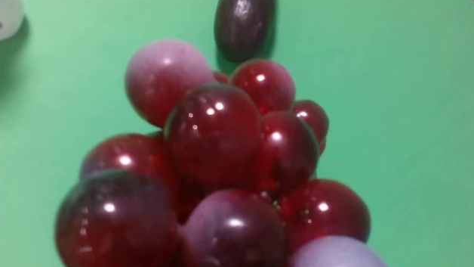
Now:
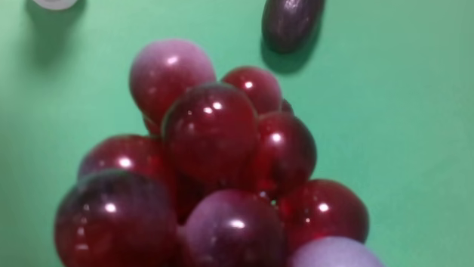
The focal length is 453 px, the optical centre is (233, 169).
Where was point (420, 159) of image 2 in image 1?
[389, 154]
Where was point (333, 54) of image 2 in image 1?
[290, 57]
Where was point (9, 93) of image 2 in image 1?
out of view
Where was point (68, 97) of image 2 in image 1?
[18, 127]
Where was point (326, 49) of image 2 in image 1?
[283, 53]
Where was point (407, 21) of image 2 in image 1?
[360, 17]
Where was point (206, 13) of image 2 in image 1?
[157, 28]
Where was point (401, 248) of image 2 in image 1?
[381, 246]
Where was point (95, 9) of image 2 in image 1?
[40, 34]
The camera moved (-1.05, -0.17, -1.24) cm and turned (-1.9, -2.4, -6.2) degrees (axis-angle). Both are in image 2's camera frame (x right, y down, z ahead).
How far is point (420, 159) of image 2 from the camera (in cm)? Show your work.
Match in image 1: (389, 154)
Lens distortion: small
Without the rotation = (389, 154) rotated by (1.9, 2.4, 6.2) degrees = (412, 157)
Parallax in x = 412 - 420 = -8 px, too small to triangulate
Depth by eye: about 36.3 cm
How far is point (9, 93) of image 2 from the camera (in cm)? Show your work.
Match in image 1: out of view, so can't triangulate
Depth by eye: about 33.7 cm
